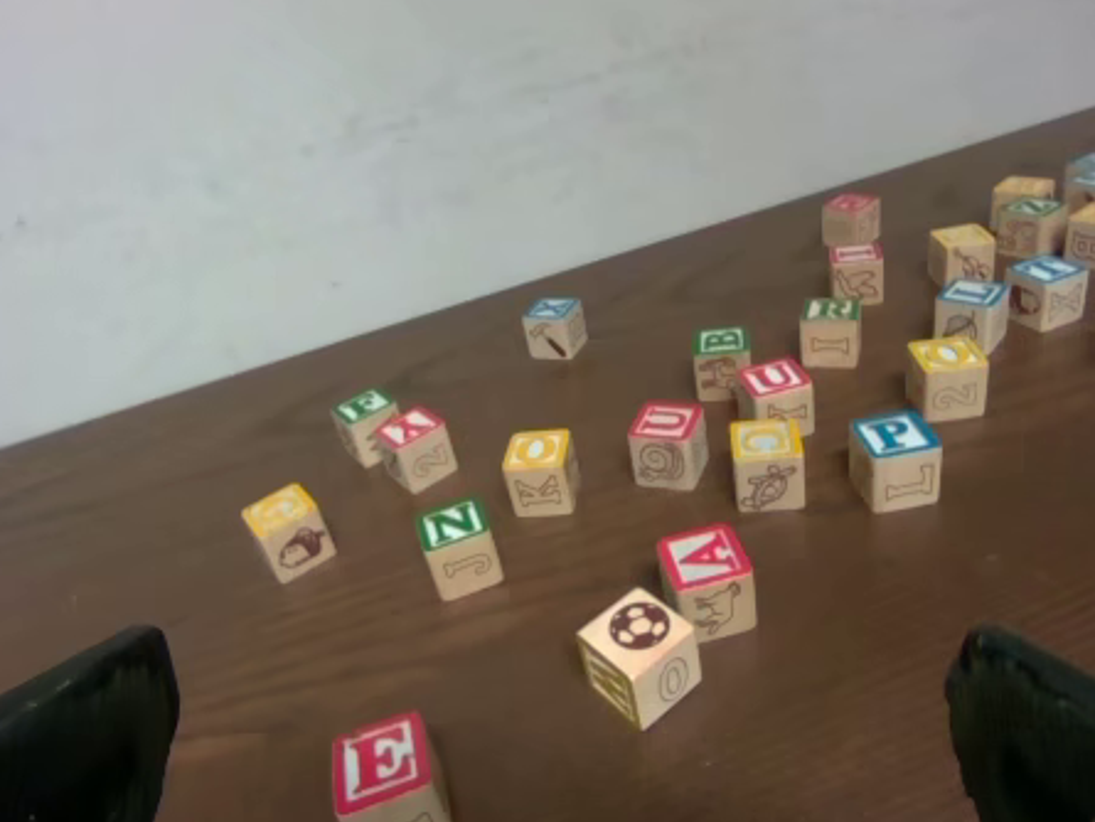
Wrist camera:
Would you mind estimating how wide the cube seen at (638, 636) is? Reply in plain English.
That'd be about 4.1 centimetres.
The cube seen at (638, 636) — depth? Reply in plain English.
Roughly 27.7 centimetres.
